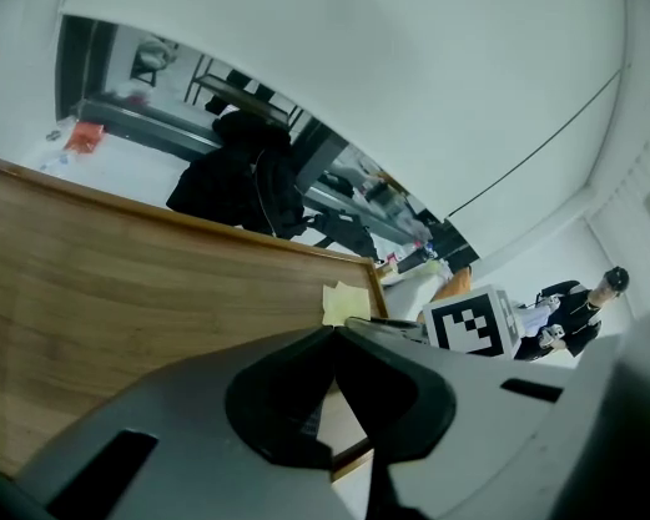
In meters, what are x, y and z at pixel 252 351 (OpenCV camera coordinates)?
(-0.030, 0.038, 0.073)

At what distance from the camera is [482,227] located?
3.878 ft

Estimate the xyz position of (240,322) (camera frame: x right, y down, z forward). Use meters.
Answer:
(-0.087, 0.066, 0.185)

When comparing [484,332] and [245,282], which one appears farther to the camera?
[245,282]

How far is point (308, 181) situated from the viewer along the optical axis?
64.0 cm

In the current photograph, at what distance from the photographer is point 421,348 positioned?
0.07m

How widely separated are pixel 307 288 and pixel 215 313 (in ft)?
0.40

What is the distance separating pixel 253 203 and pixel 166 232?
0.39 meters

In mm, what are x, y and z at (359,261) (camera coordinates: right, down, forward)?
(64, 3, 341)

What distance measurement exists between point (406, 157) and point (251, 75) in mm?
533

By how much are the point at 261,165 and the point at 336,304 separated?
0.47 m

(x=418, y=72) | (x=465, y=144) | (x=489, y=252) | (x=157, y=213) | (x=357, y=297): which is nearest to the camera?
(x=157, y=213)

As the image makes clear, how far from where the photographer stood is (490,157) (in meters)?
0.60

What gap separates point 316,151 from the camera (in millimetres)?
543

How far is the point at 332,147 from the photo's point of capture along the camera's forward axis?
0.54 m

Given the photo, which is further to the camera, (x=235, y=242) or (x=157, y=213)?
(x=235, y=242)

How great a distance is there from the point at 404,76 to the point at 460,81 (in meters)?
0.20

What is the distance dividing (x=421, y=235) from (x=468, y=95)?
1.43 m

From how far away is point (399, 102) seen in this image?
39.2cm

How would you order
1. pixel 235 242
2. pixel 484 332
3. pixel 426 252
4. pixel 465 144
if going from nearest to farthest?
pixel 484 332 < pixel 235 242 < pixel 465 144 < pixel 426 252

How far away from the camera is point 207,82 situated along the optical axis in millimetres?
704

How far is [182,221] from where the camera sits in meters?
0.17

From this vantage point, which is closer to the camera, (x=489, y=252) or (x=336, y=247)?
(x=336, y=247)
